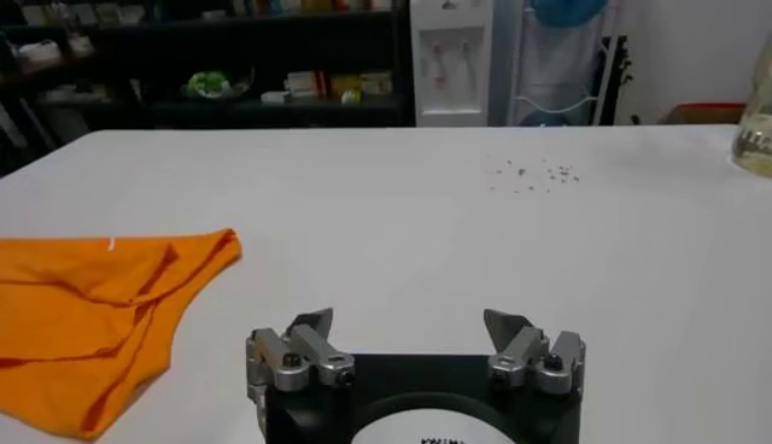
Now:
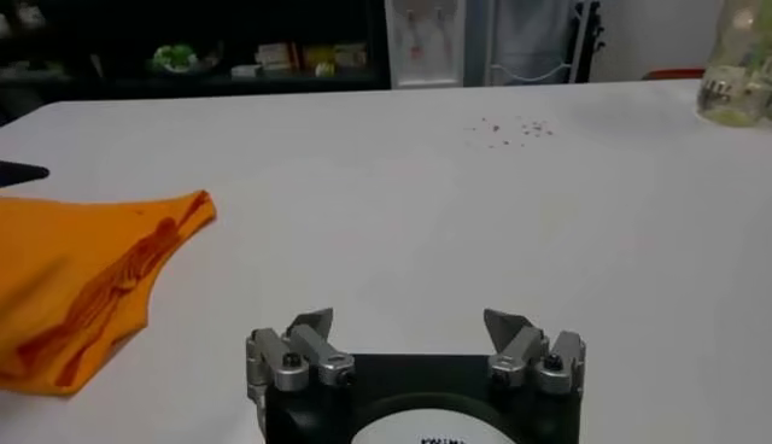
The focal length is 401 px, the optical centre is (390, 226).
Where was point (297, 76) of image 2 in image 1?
[323, 103]
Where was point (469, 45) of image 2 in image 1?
[494, 75]
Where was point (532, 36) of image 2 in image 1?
[558, 68]
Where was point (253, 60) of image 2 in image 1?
[282, 87]
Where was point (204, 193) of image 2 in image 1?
[230, 232]
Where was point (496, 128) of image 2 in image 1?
[521, 172]
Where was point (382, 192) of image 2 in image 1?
[405, 236]
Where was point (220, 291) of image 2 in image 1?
[241, 335]
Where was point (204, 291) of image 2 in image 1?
[226, 334]
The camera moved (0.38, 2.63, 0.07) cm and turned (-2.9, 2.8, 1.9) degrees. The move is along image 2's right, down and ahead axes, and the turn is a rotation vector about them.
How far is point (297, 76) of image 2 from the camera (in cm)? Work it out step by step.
In image 1: (323, 103)
Lens distortion: small
With the camera's turn undone = (323, 103) rotated by (2.9, -2.8, -1.9) degrees = (297, 82)
Parallax in y = 82 - 76 = 6 px, too small to triangulate
Estimated depth: about 180.1 cm
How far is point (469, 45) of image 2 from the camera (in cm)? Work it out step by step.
In image 1: (494, 75)
Lens distortion: small
With the camera's turn undone = (494, 75) rotated by (2.9, -2.8, -1.9) degrees = (470, 50)
Parallax in y = 50 - 45 = 5 px, too small to triangulate
Estimated depth: about 178.8 cm
